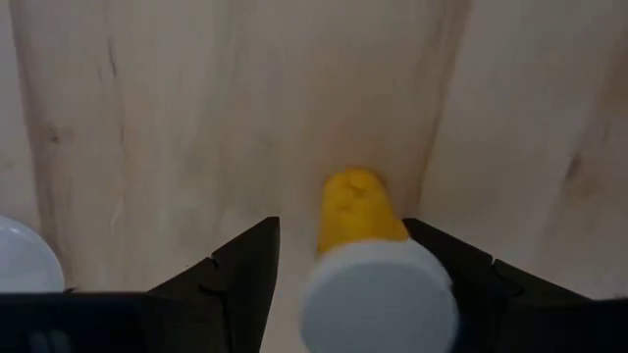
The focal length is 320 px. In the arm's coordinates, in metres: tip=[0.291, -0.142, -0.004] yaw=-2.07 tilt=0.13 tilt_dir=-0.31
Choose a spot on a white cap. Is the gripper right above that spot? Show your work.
White cap: pixel (378, 298)
Where the gripper would land: (345, 235)
Gap right in the image ~ 0.001 m
Gap up in the image ~ 0.012 m, ignoring height (the point only appears below the landing spot because of the viewpoint)
Image right, in the arm's axes = (cos(yaw), sin(yaw)) = (cos(-2.07), sin(-2.07)) = (-0.479, -0.878)
Image up, in the arm's axes = (-sin(yaw), cos(yaw)) = (0.878, -0.479)
Move = gap right * image right + gap up * image up = 0.001 * (-0.479, -0.878) + 0.012 * (0.878, -0.479) = (0.010, -0.007) m
Goal = tip + move = (0.291, -0.142) + (0.010, -0.007) = (0.301, -0.149) m
Distance to move = sqrt(0.010**2 + (-0.007)**2) = 0.012 m
Lined up (within 0.02 m)? 0.012 < 0.02, so yes
